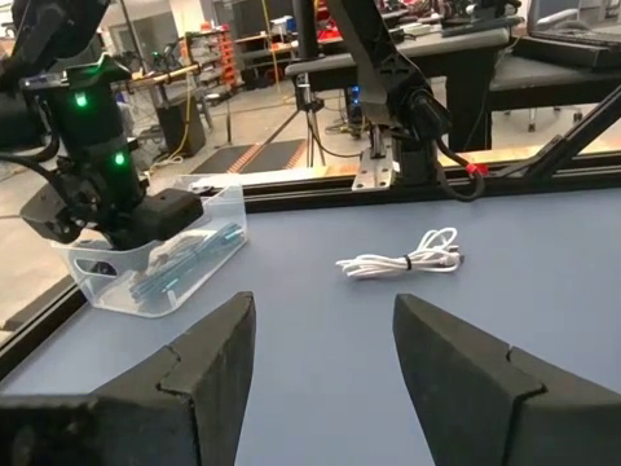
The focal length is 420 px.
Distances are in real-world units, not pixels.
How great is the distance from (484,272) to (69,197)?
0.376 metres

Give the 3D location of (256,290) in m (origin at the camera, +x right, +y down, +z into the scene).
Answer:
(-0.056, 0.059, 0.429)

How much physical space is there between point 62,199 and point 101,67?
0.383 ft

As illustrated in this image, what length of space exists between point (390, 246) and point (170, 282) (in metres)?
0.237

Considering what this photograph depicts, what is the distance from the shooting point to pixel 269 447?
267 mm

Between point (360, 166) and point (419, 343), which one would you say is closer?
point (419, 343)

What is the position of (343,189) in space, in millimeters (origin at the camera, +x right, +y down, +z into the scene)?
(44, -59, 578)

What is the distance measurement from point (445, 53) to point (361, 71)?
468 mm

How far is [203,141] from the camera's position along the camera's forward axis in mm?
3661

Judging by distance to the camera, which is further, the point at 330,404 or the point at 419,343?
the point at 330,404

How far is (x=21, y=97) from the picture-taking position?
0.317 meters

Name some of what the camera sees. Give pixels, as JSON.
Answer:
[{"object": "white cable", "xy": [404, 259]}]

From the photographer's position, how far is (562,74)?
2.550ft

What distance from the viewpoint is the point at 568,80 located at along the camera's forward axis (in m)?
0.759

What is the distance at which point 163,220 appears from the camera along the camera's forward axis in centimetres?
37.1

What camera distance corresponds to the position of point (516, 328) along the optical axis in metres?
0.327

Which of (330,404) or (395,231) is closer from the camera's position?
(330,404)

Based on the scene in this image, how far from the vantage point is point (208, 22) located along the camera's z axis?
161.12 inches
